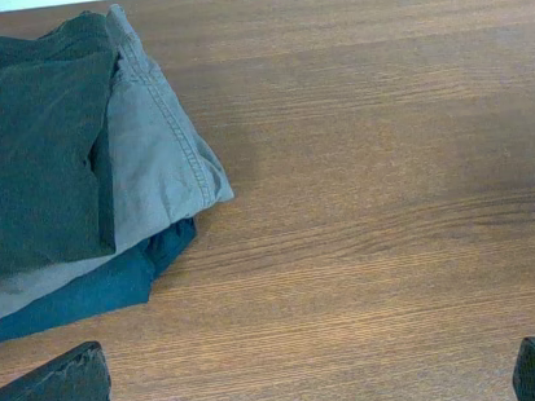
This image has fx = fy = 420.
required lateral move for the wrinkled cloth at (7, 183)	left
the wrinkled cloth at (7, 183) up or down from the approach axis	down
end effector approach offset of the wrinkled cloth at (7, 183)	20 cm
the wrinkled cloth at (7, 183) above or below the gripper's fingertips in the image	above
